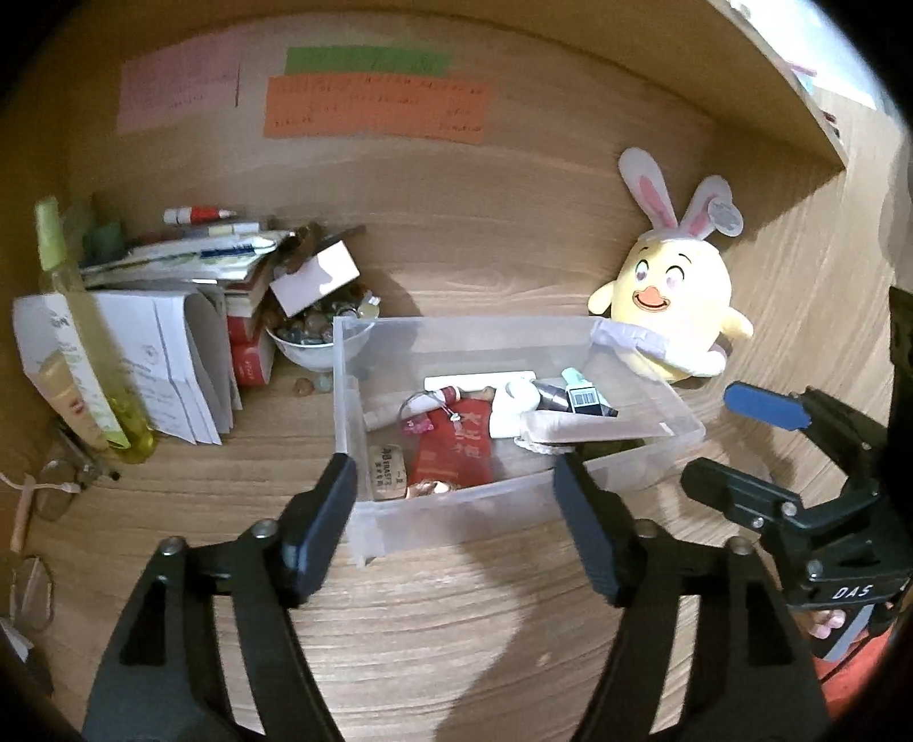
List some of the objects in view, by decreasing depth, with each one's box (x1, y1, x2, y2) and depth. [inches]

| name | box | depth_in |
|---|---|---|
| yellow plush toy | [588, 148, 753, 382] | 12.3 |
| clear plastic bin | [334, 317, 705, 563] | 11.3 |
| white bowl | [266, 326, 371, 372] | 11.0 |
| pink sticky note | [270, 241, 360, 317] | 10.5 |
| red book | [231, 324, 276, 386] | 10.1 |
| red packet | [409, 399, 494, 488] | 9.7 |
| orange sticky note | [264, 72, 491, 144] | 9.1 |

